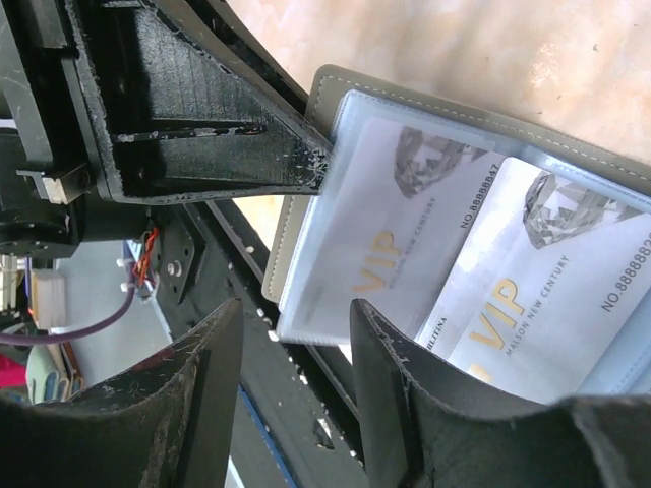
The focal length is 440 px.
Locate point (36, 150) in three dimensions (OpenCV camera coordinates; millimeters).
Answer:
(-92, -29, 135)

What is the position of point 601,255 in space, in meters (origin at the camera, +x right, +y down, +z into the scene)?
(0.078, 0.003, 0.126)

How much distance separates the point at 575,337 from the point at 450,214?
5.6 centimetres

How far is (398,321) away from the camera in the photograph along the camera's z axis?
17.9 cm

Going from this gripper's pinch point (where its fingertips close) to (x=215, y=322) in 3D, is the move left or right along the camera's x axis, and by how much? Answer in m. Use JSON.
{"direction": "left", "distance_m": 0.019}

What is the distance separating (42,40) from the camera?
0.121 meters

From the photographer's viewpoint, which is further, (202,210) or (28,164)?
(202,210)

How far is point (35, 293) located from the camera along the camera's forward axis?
26.67 inches

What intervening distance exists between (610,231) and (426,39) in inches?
4.10

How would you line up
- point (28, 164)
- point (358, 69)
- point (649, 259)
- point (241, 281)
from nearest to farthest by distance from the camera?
point (649, 259), point (28, 164), point (358, 69), point (241, 281)

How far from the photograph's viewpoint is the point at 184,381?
7.9 cm

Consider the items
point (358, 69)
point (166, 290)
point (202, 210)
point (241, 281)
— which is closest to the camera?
point (358, 69)

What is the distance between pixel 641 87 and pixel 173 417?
0.149 m

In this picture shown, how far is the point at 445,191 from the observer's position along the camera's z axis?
0.157m

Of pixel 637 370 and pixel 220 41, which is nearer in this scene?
pixel 637 370

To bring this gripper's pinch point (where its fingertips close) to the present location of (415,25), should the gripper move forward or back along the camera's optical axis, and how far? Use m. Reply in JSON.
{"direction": "forward", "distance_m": 0.034}

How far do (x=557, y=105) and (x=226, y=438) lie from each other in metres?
0.143

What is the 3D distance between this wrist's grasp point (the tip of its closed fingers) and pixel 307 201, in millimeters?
39

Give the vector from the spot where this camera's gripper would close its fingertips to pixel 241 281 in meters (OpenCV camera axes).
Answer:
(-0.048, 0.004, 0.151)

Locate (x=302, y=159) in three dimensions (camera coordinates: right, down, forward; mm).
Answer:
(-8, -27, 142)

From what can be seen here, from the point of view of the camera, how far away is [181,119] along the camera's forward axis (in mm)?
140

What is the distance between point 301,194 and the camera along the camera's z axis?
150 millimetres

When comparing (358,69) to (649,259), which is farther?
(358,69)

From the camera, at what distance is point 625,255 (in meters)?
0.122

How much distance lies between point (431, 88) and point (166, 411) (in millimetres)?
160

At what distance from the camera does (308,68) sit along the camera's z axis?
0.765ft

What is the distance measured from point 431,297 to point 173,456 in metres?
0.130
